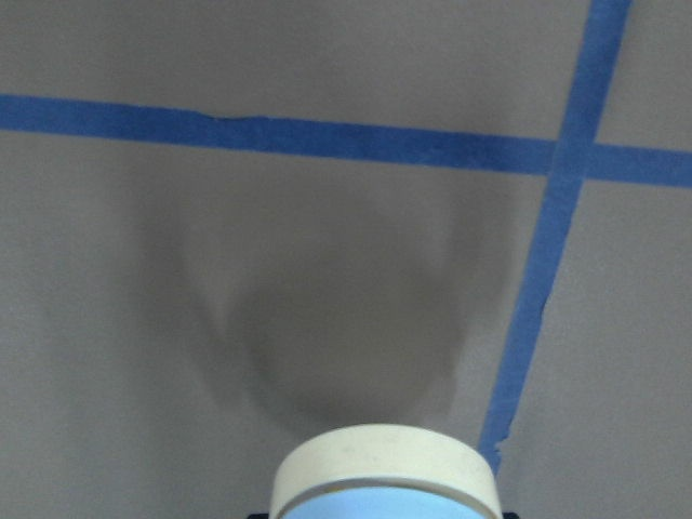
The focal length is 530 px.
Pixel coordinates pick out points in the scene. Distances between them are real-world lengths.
I want to know how far the point at [385, 65] is from the point at [250, 182].

50 millimetres.

Identify the one closer to the camera: the point at [661, 271] or the point at [554, 422].

The point at [661, 271].

From where this photo was taken, how far away is the point at [385, 65]?

136 millimetres.

what is distance of the point at [250, 182] to the camera

152 millimetres.

Compute the depth of the point at [577, 337] in camera coordinates.

167 millimetres.

Distance from the point at [210, 217] to the point at [554, 422]?

132 millimetres.

How much distance separates the camera from the point at [321, 279]?

164 millimetres.

